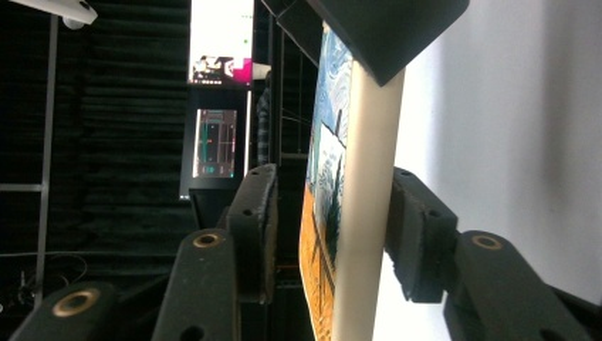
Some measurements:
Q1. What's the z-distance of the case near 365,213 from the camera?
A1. 3.1 in

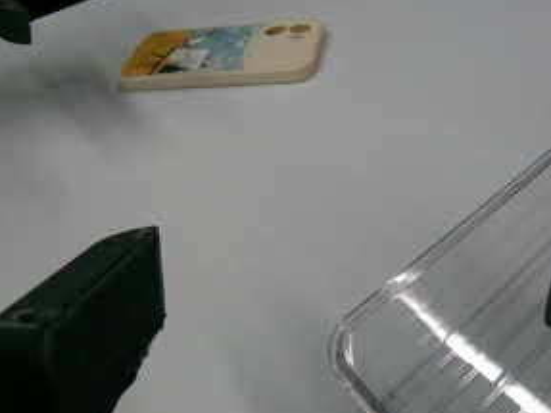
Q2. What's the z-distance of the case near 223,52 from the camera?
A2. 13.5 in

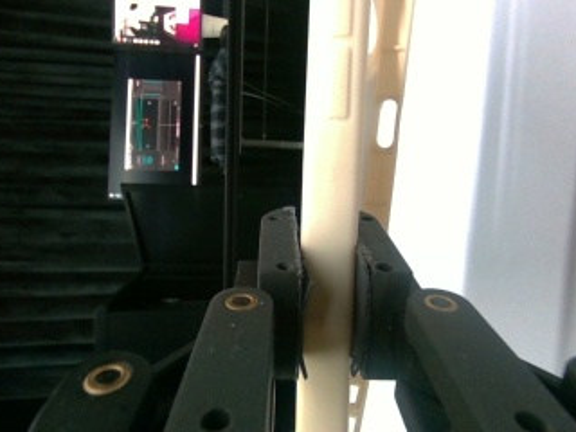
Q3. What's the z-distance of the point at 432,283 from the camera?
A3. 9.5 in

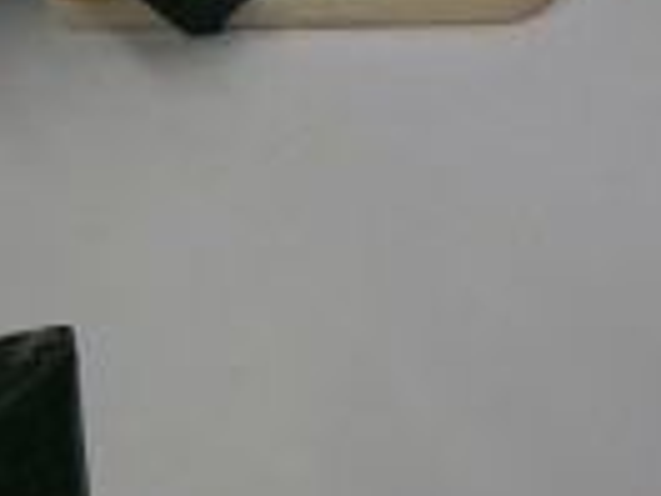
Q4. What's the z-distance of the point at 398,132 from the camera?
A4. 11.3 in

